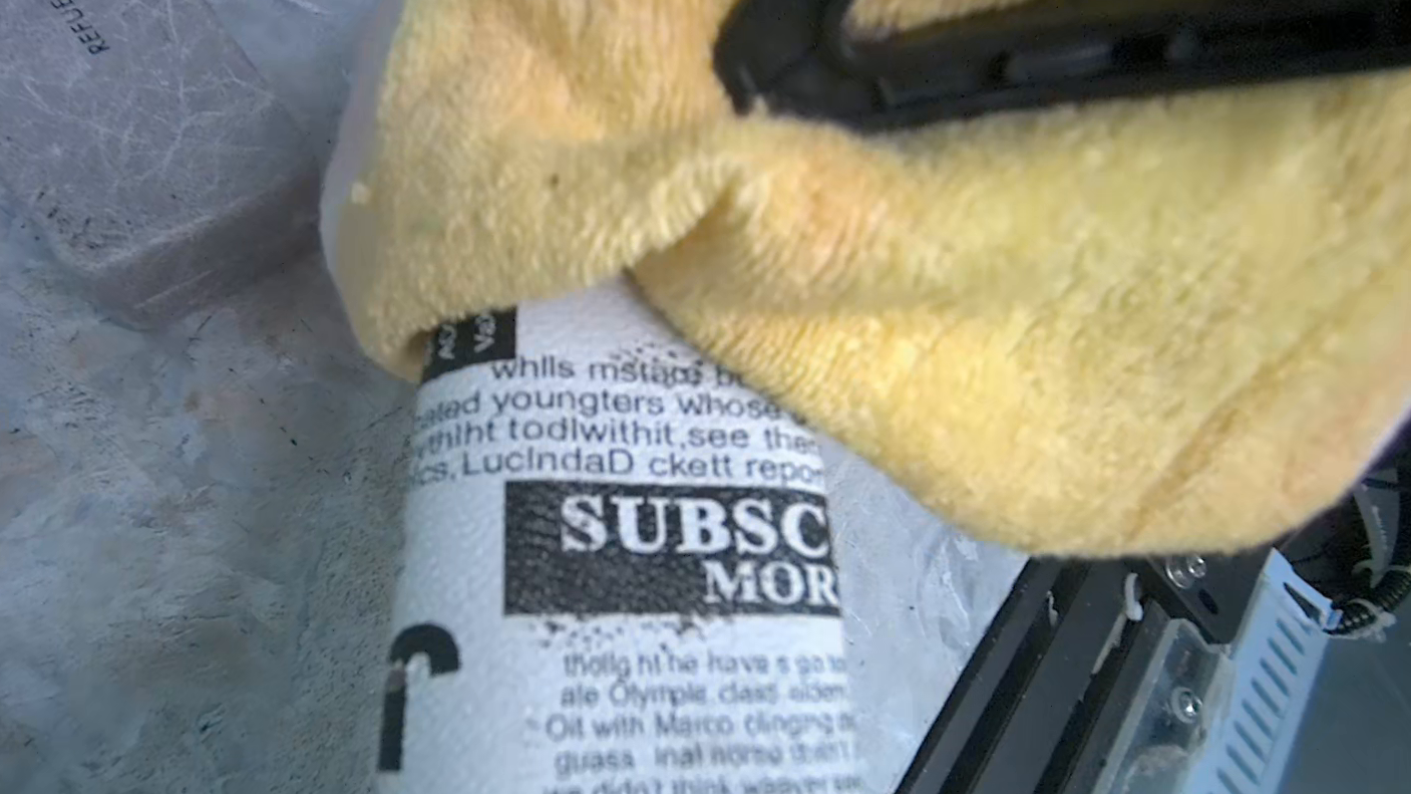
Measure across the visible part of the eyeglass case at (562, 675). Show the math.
Physical size ≈ 5.7 cm
Edge pixels: (389, 669), (848, 687)
Size in pixels = sqrt((848 - 389)^2 + (687 - 669)^2) = 459 px
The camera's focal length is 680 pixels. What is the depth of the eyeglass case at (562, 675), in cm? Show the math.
Depth = focal length * physical size / size in pixels = 680 * 5.7 / 459 = 8.4 cm
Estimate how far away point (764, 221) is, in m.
0.080
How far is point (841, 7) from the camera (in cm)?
7.7
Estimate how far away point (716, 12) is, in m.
0.084
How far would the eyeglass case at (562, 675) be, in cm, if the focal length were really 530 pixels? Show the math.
Depth = focal length * physical size / size in pixels = 530 * 5.7 / 459 = 6.6 cm
